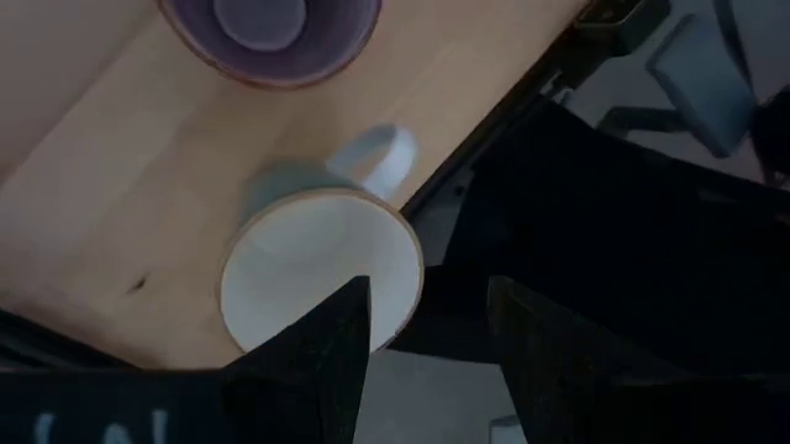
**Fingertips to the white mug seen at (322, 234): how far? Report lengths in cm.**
about 8.7 centimetres

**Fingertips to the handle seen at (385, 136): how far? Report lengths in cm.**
about 20.6 centimetres

